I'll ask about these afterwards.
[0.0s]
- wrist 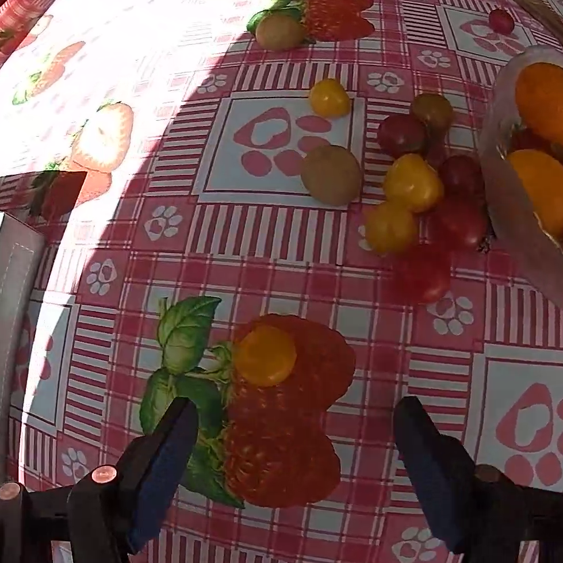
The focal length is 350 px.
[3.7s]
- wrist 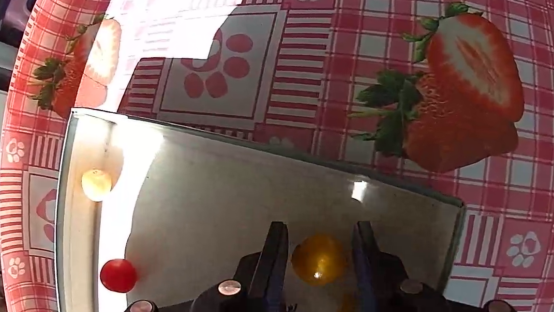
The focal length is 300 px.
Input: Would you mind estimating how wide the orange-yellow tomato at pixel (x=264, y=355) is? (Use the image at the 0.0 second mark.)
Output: roughly 23 millimetres
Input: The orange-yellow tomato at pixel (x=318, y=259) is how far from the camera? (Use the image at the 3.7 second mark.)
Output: roughly 112 millimetres
